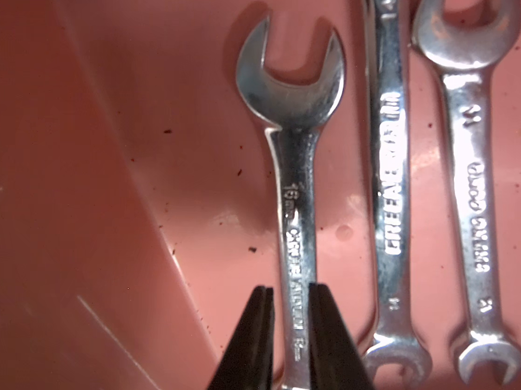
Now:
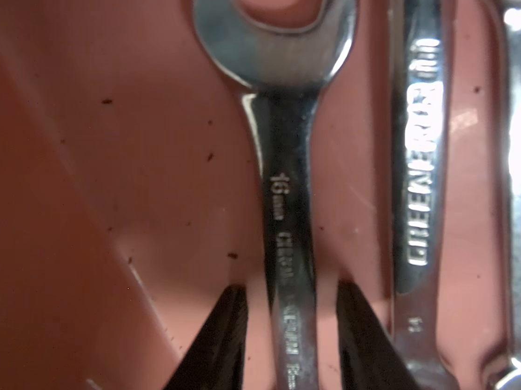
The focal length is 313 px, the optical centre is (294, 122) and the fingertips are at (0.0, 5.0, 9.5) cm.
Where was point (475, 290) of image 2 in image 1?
[441, 278]
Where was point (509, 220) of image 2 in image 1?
[458, 219]
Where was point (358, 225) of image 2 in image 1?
[348, 222]
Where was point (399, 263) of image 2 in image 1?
[379, 252]
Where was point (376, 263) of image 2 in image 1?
[363, 251]
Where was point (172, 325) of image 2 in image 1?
[202, 307]
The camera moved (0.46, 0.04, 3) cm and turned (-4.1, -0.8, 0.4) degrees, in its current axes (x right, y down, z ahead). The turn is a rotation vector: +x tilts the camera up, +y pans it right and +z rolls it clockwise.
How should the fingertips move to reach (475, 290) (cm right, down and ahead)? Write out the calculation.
In image 1: (441, 278)
Lens distortion: small
Corrected for the turn = (441, 278) rotated by (4.1, 0.8, -0.4) degrees = (443, 251)
Disparity in y = 251 − 290 = -39 px
Pixels from centre = 251 − 122 = 129 px
Depth = (focal length × move down − pixels from centre × move ahead) ÷ disparity = (313 × 0.04 − 129 × 3) ÷ (-39) = (12.52 − 387) ÷ (-39) = -374.48 ÷ (-39) = 9.6 cm
Right of the camera ≈ 5.6 cm
Down from the camera ≈ 4.9 cm
From the fingertips = (right, down, depth) − fingertips = (5.6, 4.9, 9.6) − (0.0, 5.0, 9.5) = (5.6, -0.1, 0.1) cm
If I closed now, would that point be between the fingertips? no
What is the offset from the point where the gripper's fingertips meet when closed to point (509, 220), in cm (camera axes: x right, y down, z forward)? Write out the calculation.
In image 1: (458, 219)
Lens distortion: small
Corrected for the turn = (458, 219) rotated by (4.1, 0.8, -0.4) degrees = (461, 194)
Disparity in x = 461 − 509 = -48 px
Pixels from centre = 461 − 294 = 167 px
Depth = (focal length × move right − pixels from centre × move ahead) ÷ disparity = (313 × 0.46 − 167 × 3) ÷ (-48) = (143.98 − 501) ÷ (-48) = -357.02 ÷ (-48) = 7.4 cm
Right of the camera = (x − centre x) × depth ÷ focal length = (509 − 294) × 7.4 ÷ 313 = 5.1 cm
Down from the camera = (y − centre y) × depth ÷ focal length = (220 − 122) × 7.4 ÷ 313 = 2.3 cm
From the fingertips = (right, down, depth) − fingertips = (5.1, 2.3, 7.4) − (0.0, 5.0, 9.5) = (5.1, -2.7, -2.1) cm
If I closed now, would that point be between the fingertips? no
